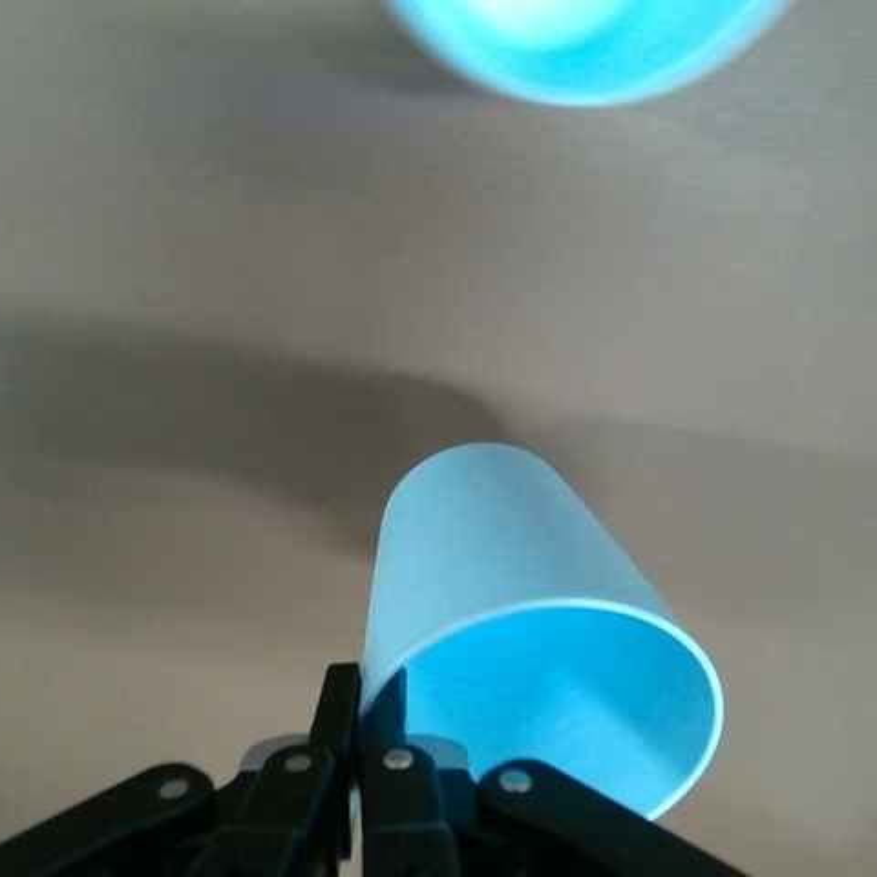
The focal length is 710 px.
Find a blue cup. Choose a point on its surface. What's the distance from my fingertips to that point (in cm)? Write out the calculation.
Where the fingertips would meet: at (367, 698), depth: about 16.4 cm
Blue cup: at (541, 649), depth: about 19.0 cm
Forward = object depth - fingertip depth = 19.0 - 16.4 = 2.6 cm
Right of the fingertips: about 4.5 cm
Down from the fingertips: about -0.4 cm
Straight-line distance = sqrt(forward^2 + right^2 + down^2) = sqrt(2.6^2 + 4.5^2 + (-0.4)^2) = 5.2 cm
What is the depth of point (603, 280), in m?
0.218
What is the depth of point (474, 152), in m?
0.205
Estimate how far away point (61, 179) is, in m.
0.218
